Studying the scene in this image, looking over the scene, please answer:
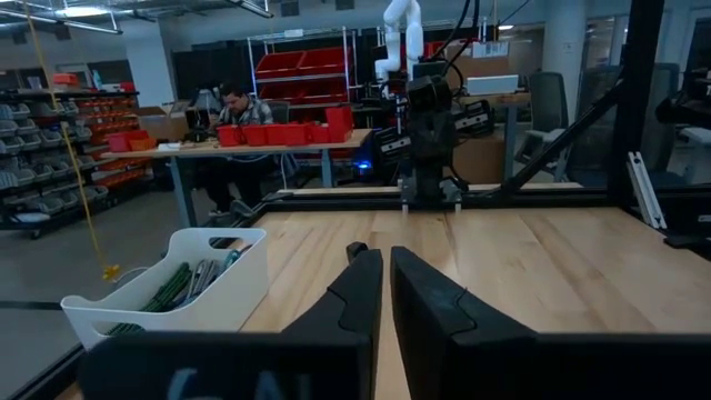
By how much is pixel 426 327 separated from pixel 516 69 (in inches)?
102.62

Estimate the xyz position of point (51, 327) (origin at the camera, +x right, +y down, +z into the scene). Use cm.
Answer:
(-163.9, 66.1, 190.4)

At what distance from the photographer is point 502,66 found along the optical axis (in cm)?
221.3

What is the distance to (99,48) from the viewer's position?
14.880 ft

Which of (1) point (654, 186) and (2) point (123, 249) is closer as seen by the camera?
(1) point (654, 186)

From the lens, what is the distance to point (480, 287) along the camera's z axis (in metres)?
0.463

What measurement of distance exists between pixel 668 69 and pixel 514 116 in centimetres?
71.6

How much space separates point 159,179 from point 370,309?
4.951 m

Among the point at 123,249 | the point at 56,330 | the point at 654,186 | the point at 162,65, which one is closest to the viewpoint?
the point at 654,186

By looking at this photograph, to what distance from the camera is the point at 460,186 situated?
770 mm

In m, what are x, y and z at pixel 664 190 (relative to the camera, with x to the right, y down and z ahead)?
(0.618, -0.026, 0.717)

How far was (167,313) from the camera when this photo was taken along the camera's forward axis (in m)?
0.302

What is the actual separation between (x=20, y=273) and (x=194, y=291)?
3049 mm

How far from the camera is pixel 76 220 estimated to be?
138.86 inches

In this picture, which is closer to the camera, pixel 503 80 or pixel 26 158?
pixel 503 80

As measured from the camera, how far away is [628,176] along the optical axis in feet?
2.225

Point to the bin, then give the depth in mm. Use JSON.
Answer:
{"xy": [179, 291], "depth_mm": 446}

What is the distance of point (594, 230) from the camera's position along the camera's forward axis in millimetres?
602
